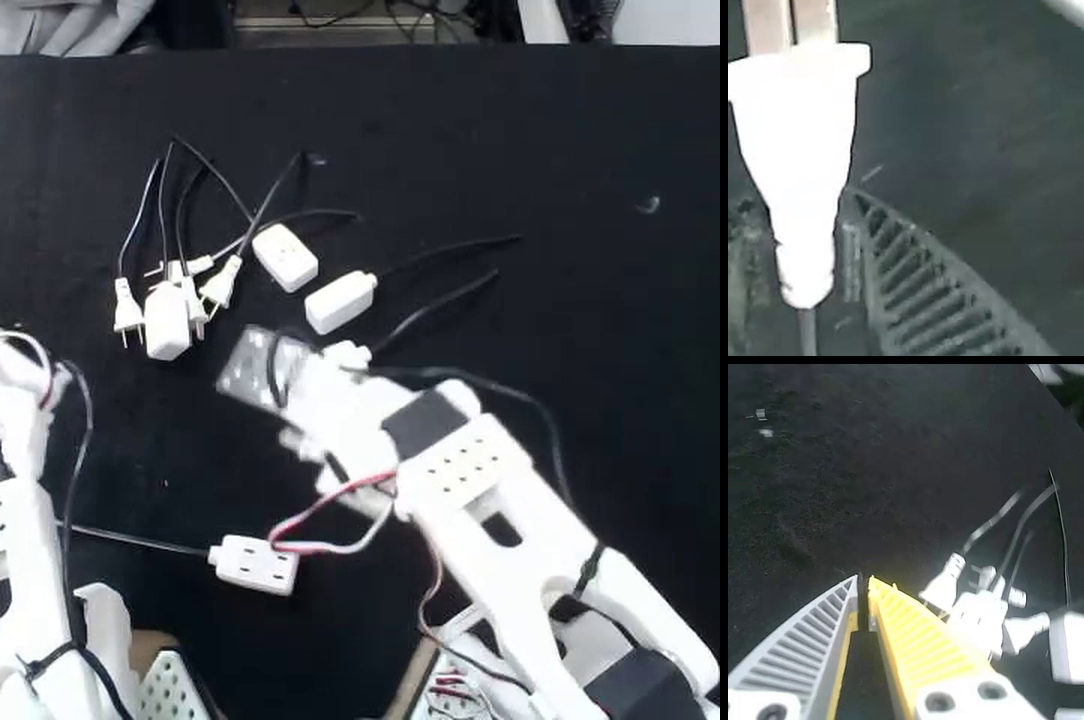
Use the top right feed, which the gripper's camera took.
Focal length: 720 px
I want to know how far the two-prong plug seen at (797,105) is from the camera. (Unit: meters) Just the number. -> 0.102
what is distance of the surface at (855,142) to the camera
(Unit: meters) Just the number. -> 0.158
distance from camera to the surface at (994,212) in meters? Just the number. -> 0.170
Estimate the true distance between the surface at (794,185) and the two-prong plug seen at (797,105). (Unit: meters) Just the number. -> 0.014
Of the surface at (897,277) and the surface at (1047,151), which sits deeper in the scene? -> surface at (1047,151)
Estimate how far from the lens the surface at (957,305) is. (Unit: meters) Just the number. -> 0.099
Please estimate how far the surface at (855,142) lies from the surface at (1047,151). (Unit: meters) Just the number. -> 0.044
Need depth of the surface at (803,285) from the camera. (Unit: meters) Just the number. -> 0.121
